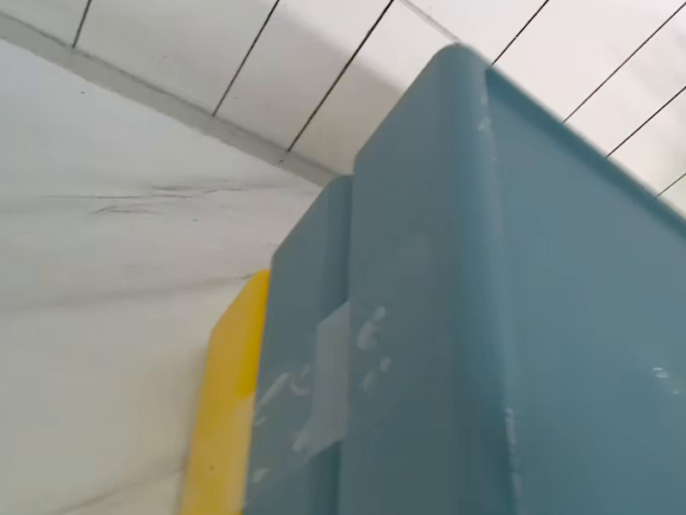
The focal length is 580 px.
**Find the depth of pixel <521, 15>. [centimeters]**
roughly 40.4 centimeters

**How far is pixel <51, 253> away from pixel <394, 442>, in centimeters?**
roughly 25.3 centimeters

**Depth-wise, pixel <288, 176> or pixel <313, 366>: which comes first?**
pixel <313, 366>

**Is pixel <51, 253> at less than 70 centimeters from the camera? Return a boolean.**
true

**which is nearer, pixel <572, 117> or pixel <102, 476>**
pixel <102, 476>

